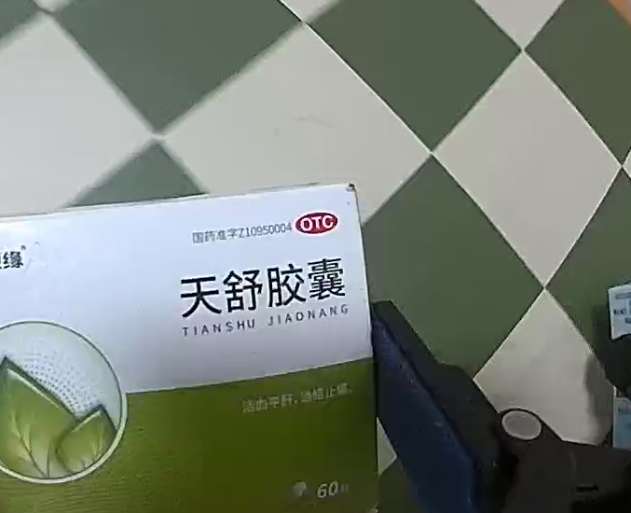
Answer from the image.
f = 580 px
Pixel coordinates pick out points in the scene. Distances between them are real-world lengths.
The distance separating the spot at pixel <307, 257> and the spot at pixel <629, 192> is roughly 22.3 cm.
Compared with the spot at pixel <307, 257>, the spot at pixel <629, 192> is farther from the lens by 14.7 cm.
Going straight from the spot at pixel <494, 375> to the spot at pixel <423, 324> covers 4.0 cm.
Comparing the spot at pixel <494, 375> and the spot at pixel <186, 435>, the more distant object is the spot at pixel <494, 375>.
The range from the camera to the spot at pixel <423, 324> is 22.5 cm.
